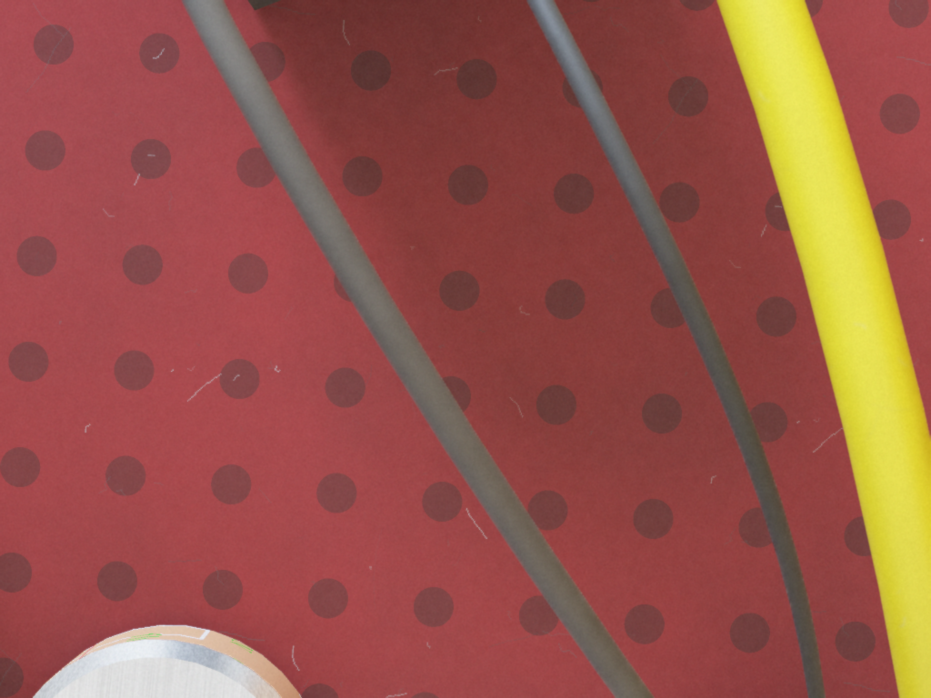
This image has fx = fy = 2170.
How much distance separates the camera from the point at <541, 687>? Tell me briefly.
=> That's 23.6 inches.
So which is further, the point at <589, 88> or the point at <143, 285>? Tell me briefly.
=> The more distant is the point at <143, 285>.
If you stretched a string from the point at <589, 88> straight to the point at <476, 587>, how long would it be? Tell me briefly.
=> Straight line: 11.8 inches.
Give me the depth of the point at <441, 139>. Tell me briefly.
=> It's about 23.6 inches away.
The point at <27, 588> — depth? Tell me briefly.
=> Its depth is about 23.6 inches.
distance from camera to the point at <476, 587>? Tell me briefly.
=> It's roughly 23.6 inches from the lens.
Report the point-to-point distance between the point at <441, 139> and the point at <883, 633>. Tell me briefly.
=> 7.2 inches or so.
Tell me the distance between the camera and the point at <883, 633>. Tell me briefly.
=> I'd say 23.6 inches.
